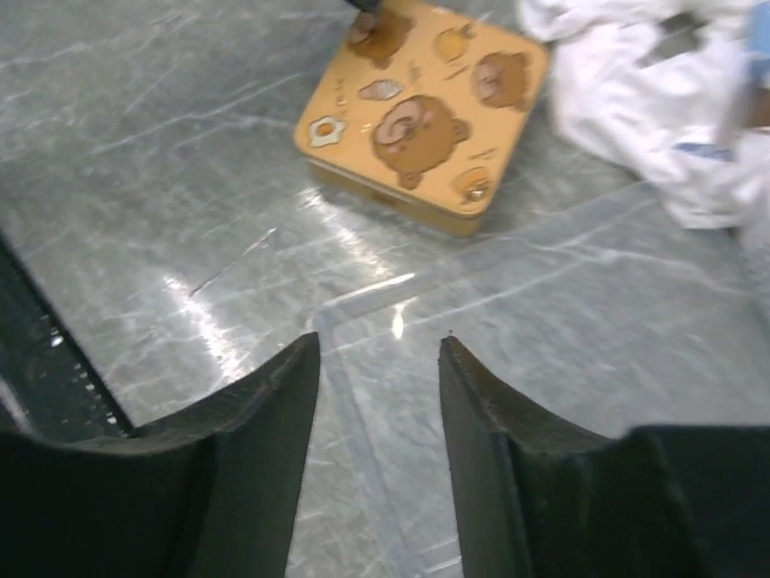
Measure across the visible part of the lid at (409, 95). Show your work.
Physical span ~ 18.2 cm
Edges: (330, 63), (516, 140)
Span in pixels = sqrt((516 - 330)**2 + (140 - 63)**2) = 201 px
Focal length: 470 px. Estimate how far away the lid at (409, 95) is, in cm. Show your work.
Depth = focal length * physical span / span in pixels = 470 * 18.2 / 201 = 42.6 cm
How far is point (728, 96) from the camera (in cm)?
41.7
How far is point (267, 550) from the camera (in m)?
0.094
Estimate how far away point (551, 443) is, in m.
0.068
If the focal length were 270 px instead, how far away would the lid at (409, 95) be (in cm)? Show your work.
Depth = focal length * physical span / span in pixels = 270 * 18.2 / 201 = 24.4 cm
